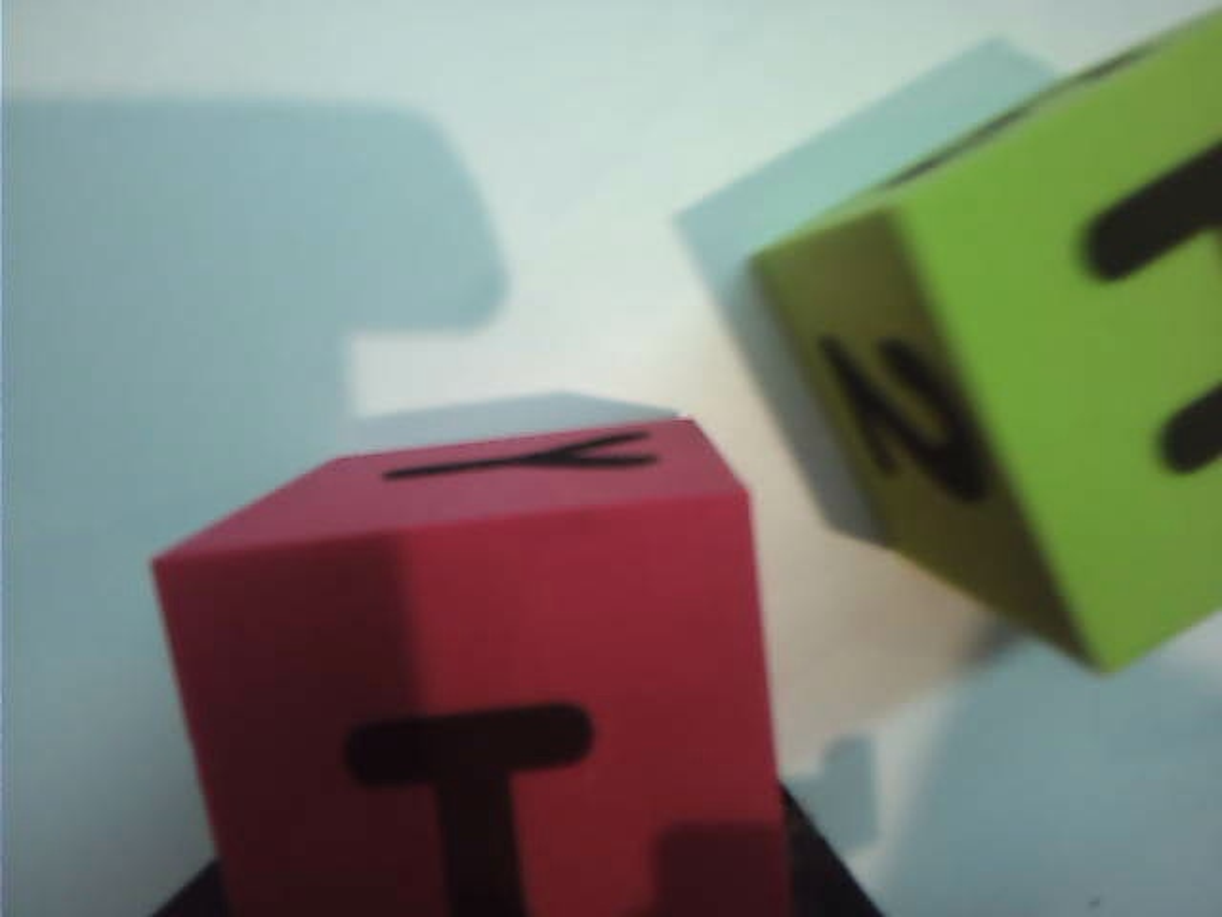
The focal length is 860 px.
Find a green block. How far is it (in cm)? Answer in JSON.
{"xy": [1003, 319], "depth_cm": 7.5}
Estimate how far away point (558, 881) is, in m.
0.08
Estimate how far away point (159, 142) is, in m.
0.11
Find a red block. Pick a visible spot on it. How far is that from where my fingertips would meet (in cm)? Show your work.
Where the fingertips would meet: pixel (542, 808), depth: about 9.5 cm
Red block: pixel (472, 679), depth: about 7.2 cm
Ahead = object depth - fingertip depth = 7.2 - 9.5 = -2.3 cm
Right of the fingertips: about -0.4 cm
Down from the fingertips: about -2.0 cm
Straight-line distance = sqrt(ahead^2 + right^2 + down^2) = sqrt((-2.3)^2 + (-0.4)^2 + (-2.0)^2) = 3.1 cm
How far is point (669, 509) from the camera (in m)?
0.07
